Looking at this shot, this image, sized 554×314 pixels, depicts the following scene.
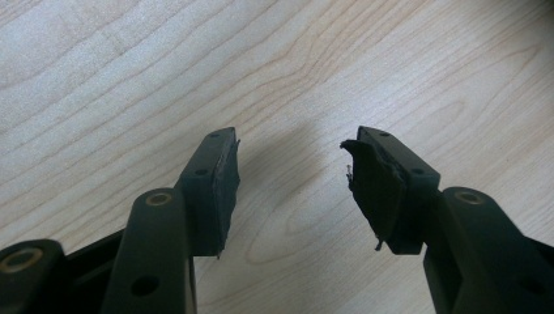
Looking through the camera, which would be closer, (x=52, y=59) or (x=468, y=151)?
(x=52, y=59)

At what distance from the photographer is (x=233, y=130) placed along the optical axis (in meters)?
0.118

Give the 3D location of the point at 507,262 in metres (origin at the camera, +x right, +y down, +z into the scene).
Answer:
(0.044, 0.020, 0.053)

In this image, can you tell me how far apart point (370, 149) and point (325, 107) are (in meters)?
0.039

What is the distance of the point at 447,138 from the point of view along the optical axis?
137mm

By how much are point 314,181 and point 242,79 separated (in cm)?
5.5

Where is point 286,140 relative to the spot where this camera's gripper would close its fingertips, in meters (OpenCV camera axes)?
(0.000, -0.003, 0.017)

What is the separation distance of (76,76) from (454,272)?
0.461ft

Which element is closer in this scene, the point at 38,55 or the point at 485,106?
the point at 38,55

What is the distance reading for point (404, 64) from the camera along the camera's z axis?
130 millimetres

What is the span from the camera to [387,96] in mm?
130

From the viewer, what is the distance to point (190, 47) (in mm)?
116

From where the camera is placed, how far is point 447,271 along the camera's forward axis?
0.220 ft

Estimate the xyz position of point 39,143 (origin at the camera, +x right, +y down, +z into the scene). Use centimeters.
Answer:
(-9.3, -0.5, 11.1)

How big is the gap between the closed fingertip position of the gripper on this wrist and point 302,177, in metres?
0.025

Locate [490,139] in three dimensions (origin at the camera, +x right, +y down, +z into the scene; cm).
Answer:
(10.7, -0.9, 14.0)

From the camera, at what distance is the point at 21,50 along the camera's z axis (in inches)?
4.21

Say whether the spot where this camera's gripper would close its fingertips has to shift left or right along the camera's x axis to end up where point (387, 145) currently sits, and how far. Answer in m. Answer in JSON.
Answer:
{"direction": "right", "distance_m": 0.030}

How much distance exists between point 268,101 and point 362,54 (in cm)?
4.8

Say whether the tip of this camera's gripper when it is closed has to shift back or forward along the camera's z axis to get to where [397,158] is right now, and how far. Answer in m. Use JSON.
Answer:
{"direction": "back", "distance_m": 0.025}

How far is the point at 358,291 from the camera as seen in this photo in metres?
0.137

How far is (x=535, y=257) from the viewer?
5.5 cm

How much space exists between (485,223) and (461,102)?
0.094m

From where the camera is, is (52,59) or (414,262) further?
(414,262)
